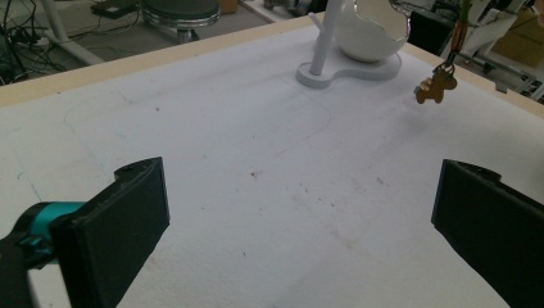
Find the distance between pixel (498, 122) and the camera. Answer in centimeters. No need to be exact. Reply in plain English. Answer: It's 46 centimeters away.
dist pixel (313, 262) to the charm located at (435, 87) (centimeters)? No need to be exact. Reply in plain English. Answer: Close to 32 centimeters.
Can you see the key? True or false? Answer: false
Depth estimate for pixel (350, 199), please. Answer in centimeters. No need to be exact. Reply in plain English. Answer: I'd say 30 centimeters.
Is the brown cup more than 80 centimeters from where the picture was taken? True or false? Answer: I can't spot any brown cup.
